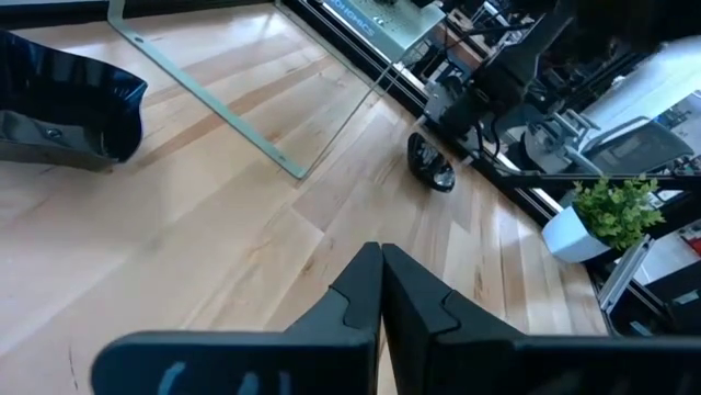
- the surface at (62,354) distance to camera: 16.5 cm
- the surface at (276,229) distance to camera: 28.8 cm
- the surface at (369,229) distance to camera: 35.8 cm
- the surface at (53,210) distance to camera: 20.0 cm
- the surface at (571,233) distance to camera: 57.7 cm
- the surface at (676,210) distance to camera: 56.3 cm
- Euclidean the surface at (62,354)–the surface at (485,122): 62.7 cm
